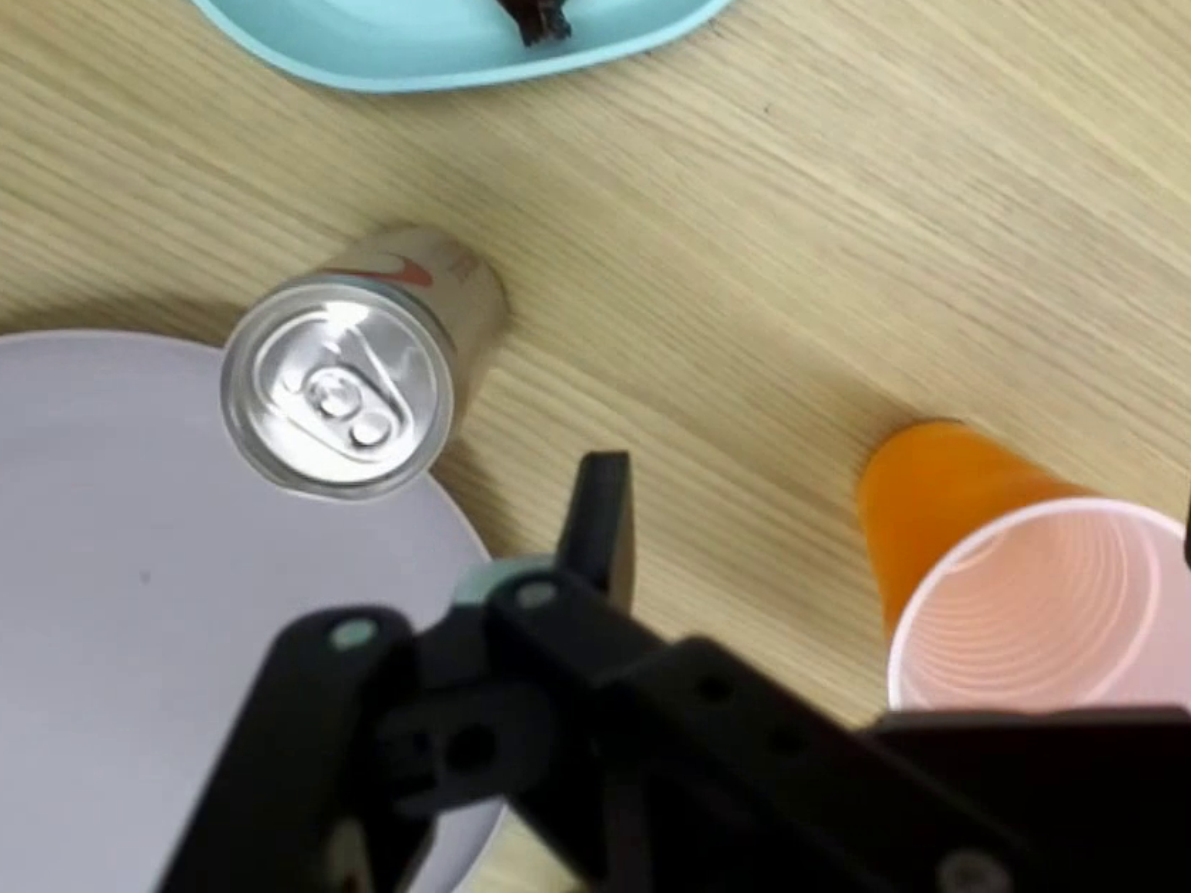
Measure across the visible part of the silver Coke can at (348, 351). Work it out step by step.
Actual size ≈ 5.3 cm
Edges: (255, 305), (464, 410)
Size in the image = √((464 − 255)² + (410 − 305)²) = 234 px
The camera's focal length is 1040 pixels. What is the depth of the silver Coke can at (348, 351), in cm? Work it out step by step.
Depth = focal length × actual size ÷ size in the image = 1040 × 5.3 ÷ 234 = 23.6 cm
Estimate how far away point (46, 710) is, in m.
0.36
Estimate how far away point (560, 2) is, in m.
0.31
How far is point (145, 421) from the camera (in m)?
0.34
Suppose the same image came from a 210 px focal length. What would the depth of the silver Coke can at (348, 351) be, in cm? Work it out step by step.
Depth = focal length × actual size ÷ size in the image = 210 × 5.3 ÷ 234 = 4.8 cm
